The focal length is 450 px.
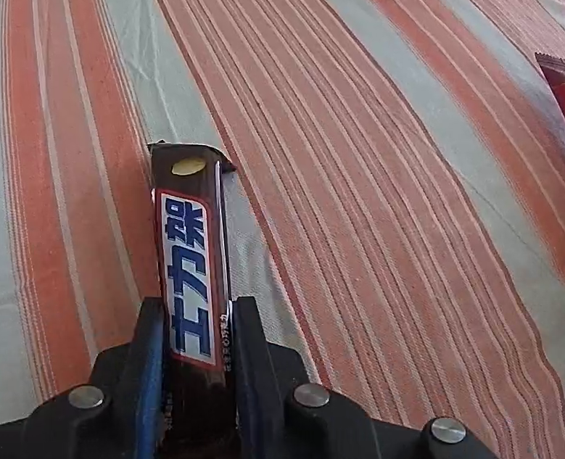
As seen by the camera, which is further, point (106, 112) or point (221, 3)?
point (221, 3)

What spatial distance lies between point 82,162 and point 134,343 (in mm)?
81

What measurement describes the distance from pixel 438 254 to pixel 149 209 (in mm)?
101

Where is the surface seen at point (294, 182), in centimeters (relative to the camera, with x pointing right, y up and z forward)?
(0.4, 1.6, 15.6)

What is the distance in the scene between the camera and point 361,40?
20.0 centimetres

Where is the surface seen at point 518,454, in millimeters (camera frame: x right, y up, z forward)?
(84, -76, 123)

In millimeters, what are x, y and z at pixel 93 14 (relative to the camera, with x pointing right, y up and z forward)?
(-87, 104, 183)

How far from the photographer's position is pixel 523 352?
0.141 m

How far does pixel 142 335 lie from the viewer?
9.5 cm

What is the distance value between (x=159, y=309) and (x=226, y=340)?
19mm

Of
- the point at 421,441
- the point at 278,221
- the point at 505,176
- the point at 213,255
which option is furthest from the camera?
the point at 505,176

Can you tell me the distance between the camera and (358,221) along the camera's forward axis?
0.501 feet

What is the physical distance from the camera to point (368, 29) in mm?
205

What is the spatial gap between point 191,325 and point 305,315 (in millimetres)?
40

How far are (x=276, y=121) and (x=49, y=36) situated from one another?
0.114 metres

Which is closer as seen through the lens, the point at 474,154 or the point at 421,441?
the point at 421,441

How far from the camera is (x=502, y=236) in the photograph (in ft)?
0.529

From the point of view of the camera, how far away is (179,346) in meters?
0.106

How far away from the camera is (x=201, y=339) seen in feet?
0.351

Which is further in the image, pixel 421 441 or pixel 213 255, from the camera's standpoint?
pixel 213 255

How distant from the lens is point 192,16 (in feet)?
0.623

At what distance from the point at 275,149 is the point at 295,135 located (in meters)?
0.011

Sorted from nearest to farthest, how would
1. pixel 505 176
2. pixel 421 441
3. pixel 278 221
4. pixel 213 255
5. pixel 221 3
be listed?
pixel 421 441, pixel 213 255, pixel 278 221, pixel 505 176, pixel 221 3
